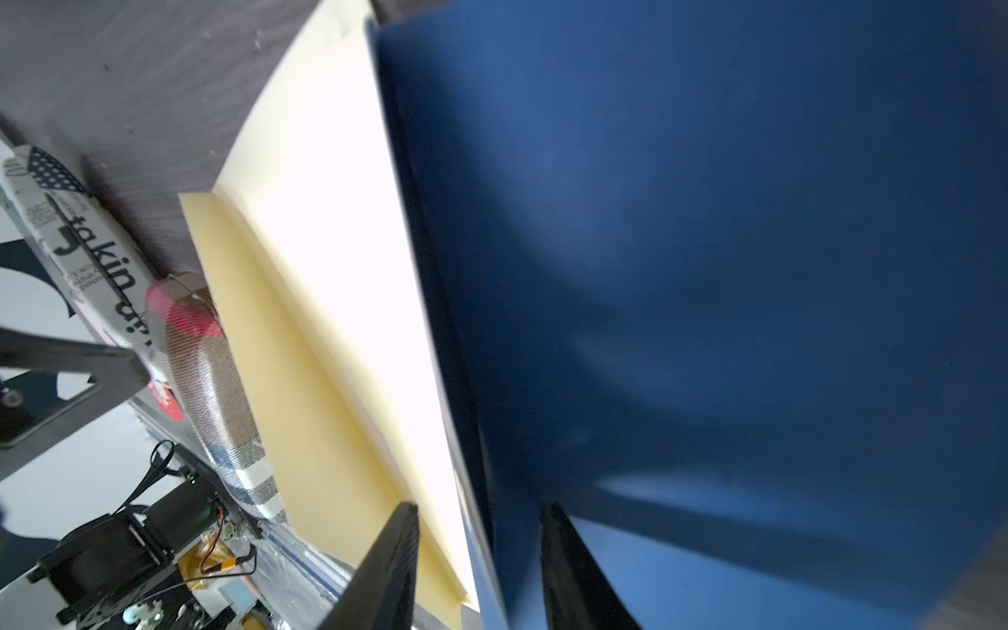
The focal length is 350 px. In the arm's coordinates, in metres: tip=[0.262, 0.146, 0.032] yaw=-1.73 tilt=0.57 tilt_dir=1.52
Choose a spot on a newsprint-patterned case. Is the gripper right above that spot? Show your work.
Newsprint-patterned case: pixel (82, 255)
Going straight down, the gripper lands at: (519, 469)
Gap right in the picture ~ -0.255 m
Gap up in the picture ~ 0.023 m
Picture right, in the arm's axes = (cos(yaw), sin(yaw)) = (cos(-1.73), sin(-1.73)) = (-0.159, -0.987)
Picture up, in the arm's axes = (-sin(yaw), cos(yaw)) = (0.987, -0.159)
Move = gap right * picture right + gap up * picture up = -0.255 * (-0.159, -0.987) + 0.023 * (0.987, -0.159) = (0.063, 0.248) m
New position = tip + move = (0.262, 0.146) + (0.063, 0.248) = (0.325, 0.394) m
Distance to move = sqrt(0.063**2 + 0.248**2) = 0.256 m
Lined up (within 0.02 m)? 0.256 >= 0.02, so no
